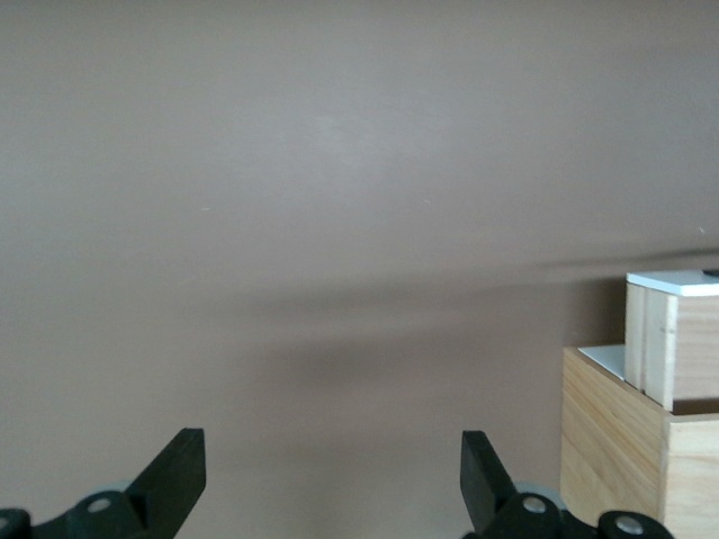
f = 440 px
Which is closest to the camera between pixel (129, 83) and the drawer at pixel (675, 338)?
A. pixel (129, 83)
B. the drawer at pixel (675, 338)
B
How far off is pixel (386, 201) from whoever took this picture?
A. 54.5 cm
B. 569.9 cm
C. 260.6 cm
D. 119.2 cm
A
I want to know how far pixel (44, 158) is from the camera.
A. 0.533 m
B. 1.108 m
A
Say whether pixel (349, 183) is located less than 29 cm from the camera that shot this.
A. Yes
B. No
B
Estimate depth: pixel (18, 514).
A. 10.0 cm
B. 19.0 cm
A
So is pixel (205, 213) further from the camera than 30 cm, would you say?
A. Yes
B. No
A
